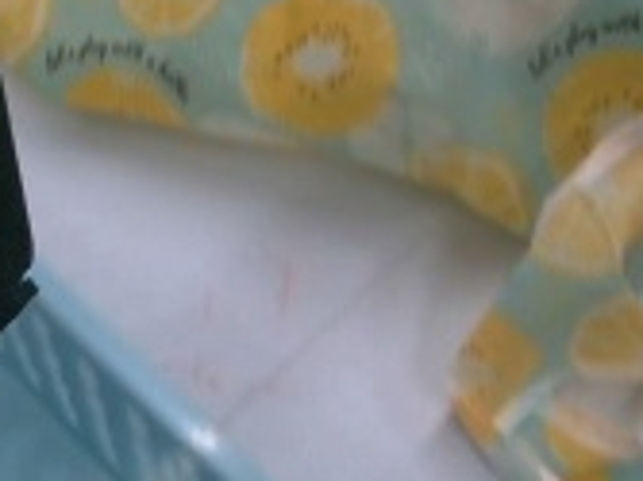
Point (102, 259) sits 26.6 cm from the camera.
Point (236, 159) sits 28.9 cm from the camera.
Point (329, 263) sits 27.1 cm from the camera.
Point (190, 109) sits 27.0 cm from the camera.
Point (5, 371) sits 24.2 cm from the camera.
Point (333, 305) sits 26.3 cm from the camera.
